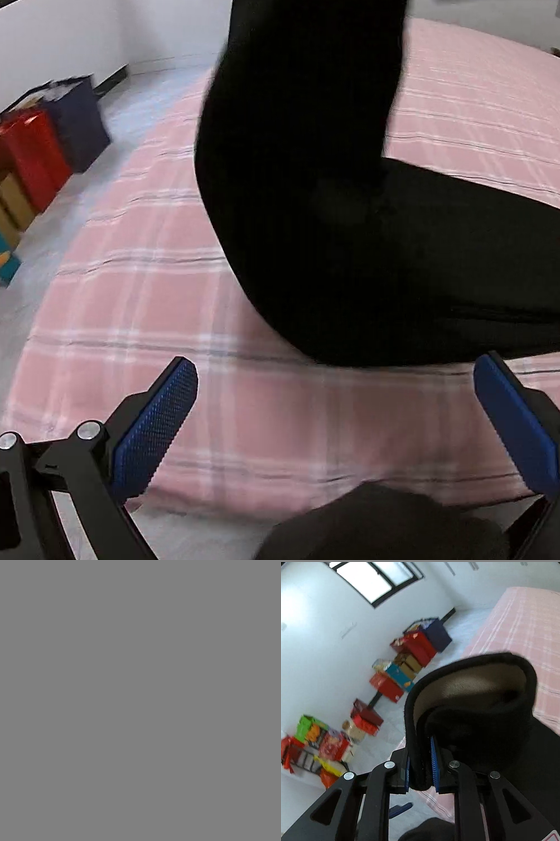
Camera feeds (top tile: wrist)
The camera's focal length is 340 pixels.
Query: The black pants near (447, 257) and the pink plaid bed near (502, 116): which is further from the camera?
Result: pink plaid bed
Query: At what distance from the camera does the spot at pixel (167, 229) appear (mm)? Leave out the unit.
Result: 330
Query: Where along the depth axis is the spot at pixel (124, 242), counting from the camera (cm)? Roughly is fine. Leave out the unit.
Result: 33
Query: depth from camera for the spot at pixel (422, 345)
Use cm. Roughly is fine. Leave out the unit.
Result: 23
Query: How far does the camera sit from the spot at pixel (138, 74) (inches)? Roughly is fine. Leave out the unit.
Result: 87
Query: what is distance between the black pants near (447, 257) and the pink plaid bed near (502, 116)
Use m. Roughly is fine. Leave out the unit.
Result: 0.46
